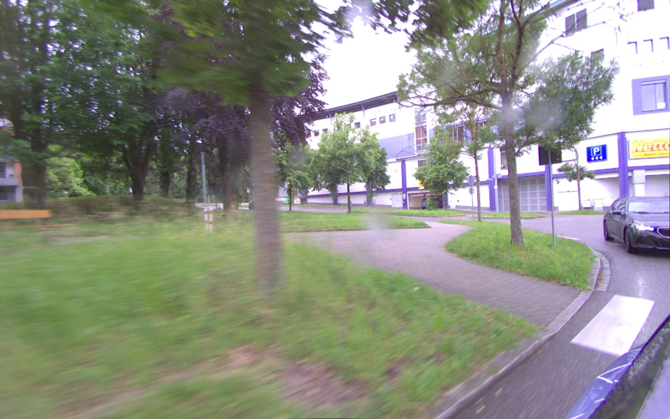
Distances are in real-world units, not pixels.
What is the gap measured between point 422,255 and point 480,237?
2756 mm

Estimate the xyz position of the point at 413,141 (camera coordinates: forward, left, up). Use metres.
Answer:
(55.50, -13.32, 9.79)

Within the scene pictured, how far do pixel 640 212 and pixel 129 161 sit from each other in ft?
88.2

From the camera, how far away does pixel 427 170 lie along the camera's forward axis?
46.3 metres

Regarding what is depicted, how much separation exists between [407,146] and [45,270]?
5561 centimetres

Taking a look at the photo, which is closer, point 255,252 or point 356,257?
point 255,252

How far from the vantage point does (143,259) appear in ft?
14.1

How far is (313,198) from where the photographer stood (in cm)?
6801

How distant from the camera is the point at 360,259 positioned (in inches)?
325

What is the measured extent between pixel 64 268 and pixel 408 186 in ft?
180

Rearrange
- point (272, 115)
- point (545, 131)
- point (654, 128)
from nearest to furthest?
1. point (272, 115)
2. point (545, 131)
3. point (654, 128)

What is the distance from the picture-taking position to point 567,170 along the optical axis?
3461cm

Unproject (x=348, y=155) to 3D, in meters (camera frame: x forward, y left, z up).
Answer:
(33.37, -1.72, 4.60)

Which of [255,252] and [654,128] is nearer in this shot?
[255,252]

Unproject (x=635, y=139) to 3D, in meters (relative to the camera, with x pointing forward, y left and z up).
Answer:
(34.69, -30.53, 6.39)

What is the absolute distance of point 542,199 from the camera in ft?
144

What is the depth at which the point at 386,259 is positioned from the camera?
323 inches

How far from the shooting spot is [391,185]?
5884 cm

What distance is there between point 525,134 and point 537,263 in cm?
427

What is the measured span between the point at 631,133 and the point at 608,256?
116 ft

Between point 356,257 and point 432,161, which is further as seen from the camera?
point 432,161

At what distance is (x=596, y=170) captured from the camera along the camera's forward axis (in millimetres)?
34580

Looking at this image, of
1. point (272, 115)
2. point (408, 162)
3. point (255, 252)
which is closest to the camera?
point (272, 115)
